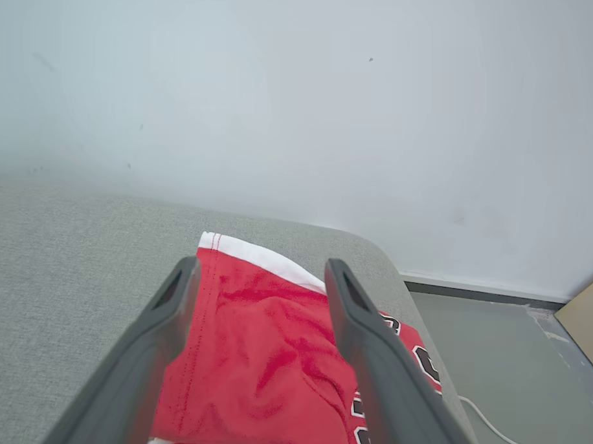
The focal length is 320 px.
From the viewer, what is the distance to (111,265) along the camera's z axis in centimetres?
31.5

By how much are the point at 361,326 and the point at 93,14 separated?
611mm

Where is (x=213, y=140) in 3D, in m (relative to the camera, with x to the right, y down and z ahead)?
(-0.163, -0.158, 0.609)

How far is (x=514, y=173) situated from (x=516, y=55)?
26.8cm

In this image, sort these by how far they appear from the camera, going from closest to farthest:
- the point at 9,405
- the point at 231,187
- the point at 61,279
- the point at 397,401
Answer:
the point at 397,401 → the point at 9,405 → the point at 61,279 → the point at 231,187

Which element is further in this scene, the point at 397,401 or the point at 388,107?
the point at 388,107

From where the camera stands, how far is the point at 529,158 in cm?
72.1

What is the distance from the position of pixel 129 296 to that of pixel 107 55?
0.43 m

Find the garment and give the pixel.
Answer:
(267, 358)

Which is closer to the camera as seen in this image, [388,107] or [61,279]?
[61,279]

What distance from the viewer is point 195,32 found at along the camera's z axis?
1.605ft

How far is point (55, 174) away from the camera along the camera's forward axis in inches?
24.32

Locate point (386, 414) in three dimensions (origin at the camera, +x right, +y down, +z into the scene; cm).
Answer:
(1.7, 3.8, 6.3)

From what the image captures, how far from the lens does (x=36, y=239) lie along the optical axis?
315mm

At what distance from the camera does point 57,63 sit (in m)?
0.49

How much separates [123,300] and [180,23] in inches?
17.09

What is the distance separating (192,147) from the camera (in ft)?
2.01

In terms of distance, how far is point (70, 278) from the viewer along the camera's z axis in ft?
0.95
